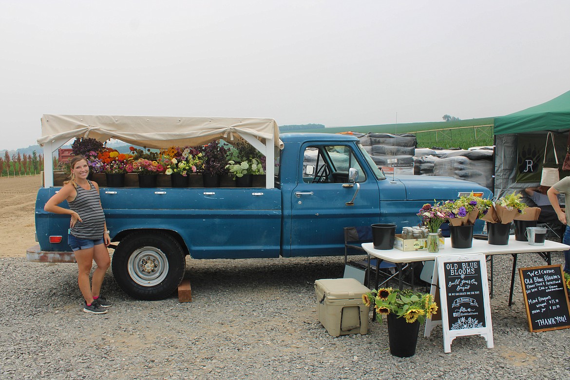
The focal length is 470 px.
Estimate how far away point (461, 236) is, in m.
4.672
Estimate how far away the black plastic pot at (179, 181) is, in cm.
564.1
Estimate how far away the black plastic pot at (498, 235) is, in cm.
478.5
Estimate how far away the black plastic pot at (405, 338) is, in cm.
404.7
